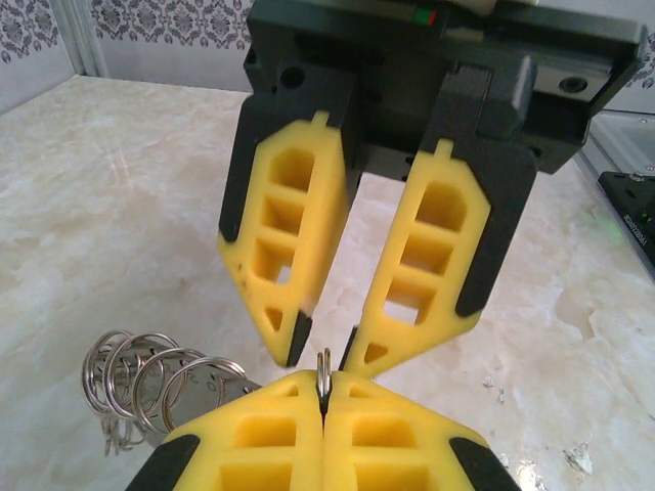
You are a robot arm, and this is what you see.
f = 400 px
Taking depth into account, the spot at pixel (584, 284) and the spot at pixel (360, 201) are twenty centimetres apart.
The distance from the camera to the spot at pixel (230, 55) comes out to sixty-three centimetres.
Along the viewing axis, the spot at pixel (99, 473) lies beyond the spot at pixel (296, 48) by nine centimetres.
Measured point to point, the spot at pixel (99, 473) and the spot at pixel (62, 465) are two centimetres apart.
